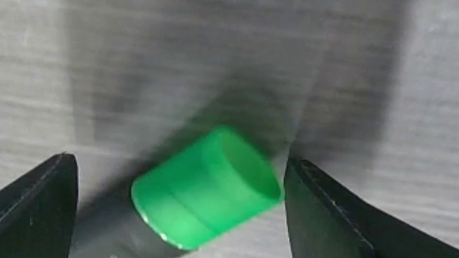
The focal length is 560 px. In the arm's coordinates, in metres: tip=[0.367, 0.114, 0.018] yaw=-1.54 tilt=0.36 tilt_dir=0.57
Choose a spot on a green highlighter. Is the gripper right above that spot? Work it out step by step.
Green highlighter: pixel (220, 183)
Spot straight below the gripper: (178, 167)
Gap right in the image ≈ 0.012 m
Gap up in the image ≈ 0.005 m (measured in the arm's xy plane; from this camera angle, the point appears below the landing spot)
Image right, in the arm's axes = (cos(yaw), sin(yaw)) = (cos(-1.54), sin(-1.54)) = (0.031, -1.000)
Image up, in the arm's axes = (-sin(yaw), cos(yaw)) = (1.000, 0.031)
Move = gap right · image right + gap up · image up = 0.012 · (0.031, -1.000) + 0.005 · (1.000, 0.031) = (0.005, -0.012) m
Target = tip + move = (0.367, 0.114) + (0.005, -0.012) = (0.372, 0.102) m
Distance to move = √(0.005² + (-0.012)²) = 0.013 m
Lined up (within 0.02 m)? 0.013 < 0.02, so yes
